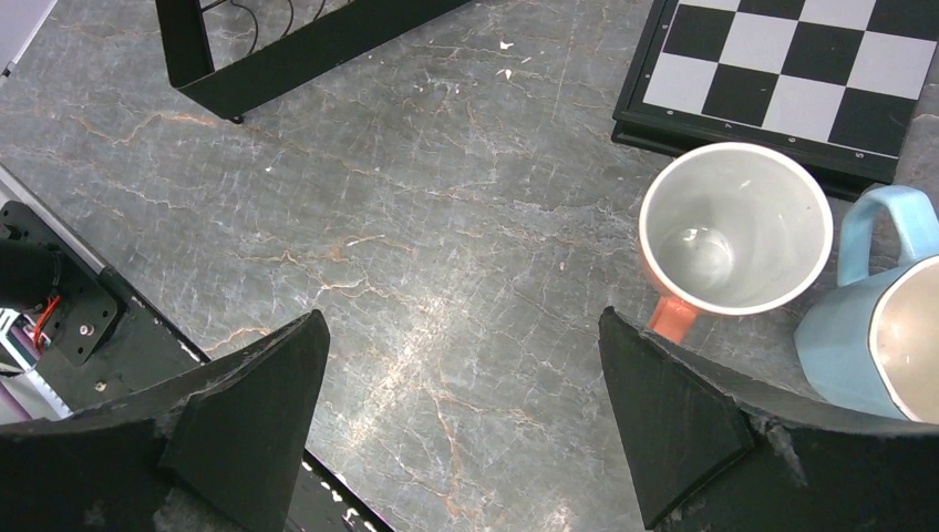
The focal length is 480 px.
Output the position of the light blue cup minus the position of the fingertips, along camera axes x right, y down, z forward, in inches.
(6.5, 0.3, 1.7)
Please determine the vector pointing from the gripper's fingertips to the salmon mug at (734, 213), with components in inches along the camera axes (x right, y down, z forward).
(6.2, -1.9, 5.1)
